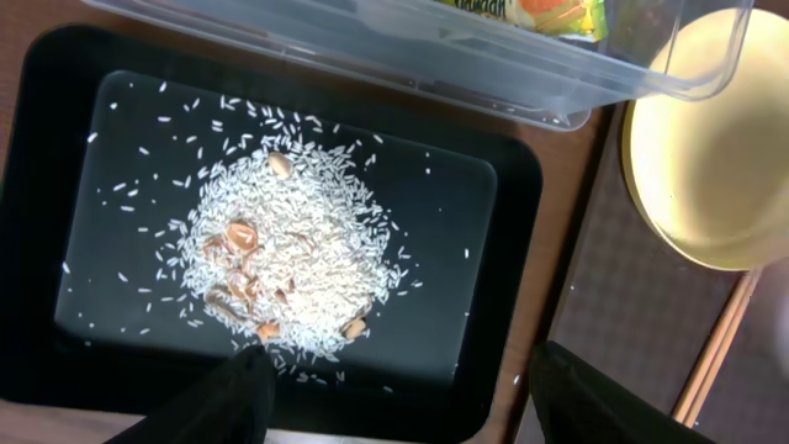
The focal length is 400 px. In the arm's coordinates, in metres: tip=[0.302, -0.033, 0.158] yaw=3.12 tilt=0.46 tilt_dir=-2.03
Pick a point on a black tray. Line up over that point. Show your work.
Black tray: pixel (494, 307)
Going straight down, the gripper lands at: (342, 263)
Offset right in the image ≈ 0.096 m
Offset up in the image ≈ -0.028 m
Image right, in the arm's axes = (cos(yaw), sin(yaw)) = (cos(3.12), sin(3.12)) = (-1.000, 0.022)
Image up, in the arm's axes = (-sin(yaw), cos(yaw)) = (-0.022, -1.000)
Move = offset right × image right + offset up × image up = 0.096 × (-1.000, 0.022) + (-0.028) × (-0.022, -1.000) = (-0.095, 0.030) m
Target = tip + move = (0.302, -0.033) + (-0.095, 0.030) = (0.207, -0.003) m
Distance to move = √((-0.095)² + 0.030²) = 0.100 m
Lined up to begin with (within 0.02 m)? 0.100 ≥ 0.02, so no
